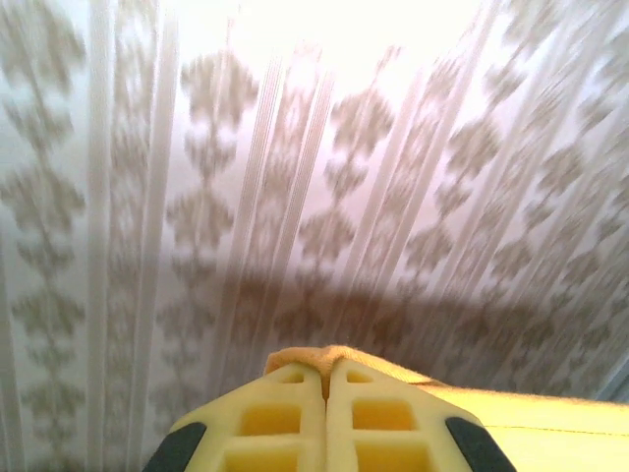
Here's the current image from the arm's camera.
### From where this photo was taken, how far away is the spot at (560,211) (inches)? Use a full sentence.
The estimated depth of the spot at (560,211) from the camera is 20.3 in.

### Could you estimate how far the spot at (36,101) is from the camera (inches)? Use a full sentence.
The spot at (36,101) lies at roughly 12.4 in from the camera.

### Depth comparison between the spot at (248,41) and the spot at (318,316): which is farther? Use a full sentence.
Between the spot at (248,41) and the spot at (318,316), the object deeper in the scene is the spot at (318,316).

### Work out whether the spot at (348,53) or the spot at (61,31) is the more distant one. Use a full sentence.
Out of the spot at (348,53) and the spot at (61,31), the one further from the camera is the spot at (348,53).

